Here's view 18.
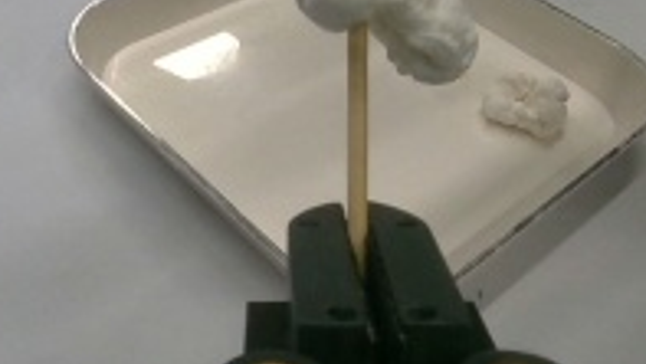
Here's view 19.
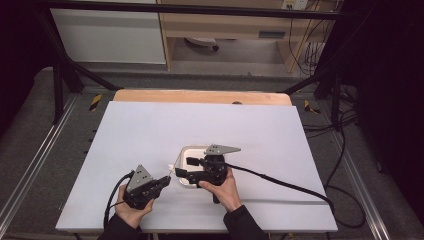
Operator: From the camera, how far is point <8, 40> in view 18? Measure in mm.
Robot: 244 millimetres.
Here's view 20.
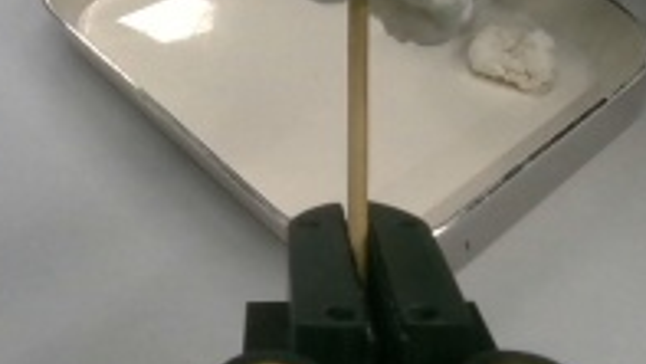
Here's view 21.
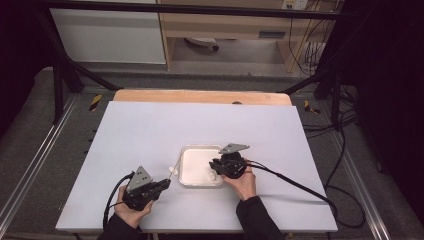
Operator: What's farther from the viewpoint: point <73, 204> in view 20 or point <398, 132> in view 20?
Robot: Point <398, 132> in view 20.
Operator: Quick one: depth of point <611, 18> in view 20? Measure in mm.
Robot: 242 millimetres.
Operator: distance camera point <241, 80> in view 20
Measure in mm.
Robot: 218 millimetres.
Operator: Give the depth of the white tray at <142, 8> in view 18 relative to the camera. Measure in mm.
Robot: 244 millimetres.
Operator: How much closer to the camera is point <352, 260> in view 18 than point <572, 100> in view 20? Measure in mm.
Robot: 137 millimetres.
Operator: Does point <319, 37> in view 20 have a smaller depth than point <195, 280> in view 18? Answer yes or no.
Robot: No.
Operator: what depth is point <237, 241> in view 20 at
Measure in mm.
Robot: 179 millimetres.
